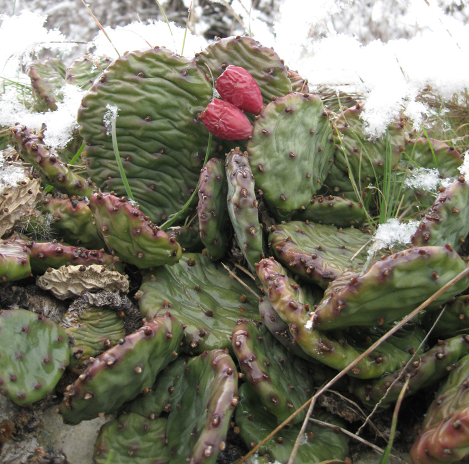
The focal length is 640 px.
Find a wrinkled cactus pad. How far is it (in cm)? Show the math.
Position in the image: (148, 128)
Endpoints: (148, 49), (153, 220)
Size in pixels = √((153 − 148)² + (220 − 49)²) = 171 px
True size ≈ 9.7 cm
Depth = focal length × true size ÷ size in pixels = 640 × 9.7 ÷ 171 = 36.3 cm
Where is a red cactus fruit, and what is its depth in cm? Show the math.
Position in the image: (226, 121)
Endpoints: (204, 109), (250, 134)
Size in pixels = √((250 − 204)² + (134 − 109)²) = 52 px
True size ≈ 2.8 cm
Depth = focal length × true size ÷ size in pixels = 640 × 2.8 ÷ 52 = 34.5 cm
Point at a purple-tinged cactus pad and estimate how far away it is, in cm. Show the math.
Position in the image: (122, 370)
Endpoints: (63, 419), (180, 324)
Size in pixels = √((180 − 63)² + (419 − 324)²) = 151 px
True size ≈ 6.8 cm
Depth = focal length × true size ÷ size in pixels = 640 × 6.8 ÷ 151 = 28.8 cm
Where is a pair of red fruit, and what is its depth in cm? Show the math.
Position in the image: (233, 105)
Endpoints: (223, 138), (244, 69)
Size in pixels = √((244 − 223)² + (138 − 69)²) = 72 px
True size ≈ 4.0 cm
Depth = focal length × true size ÷ size in pixels = 640 × 4.0 ÷ 72 = 35.6 cm
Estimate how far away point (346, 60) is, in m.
0.465
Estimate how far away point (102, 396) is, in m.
0.285
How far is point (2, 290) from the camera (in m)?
0.315
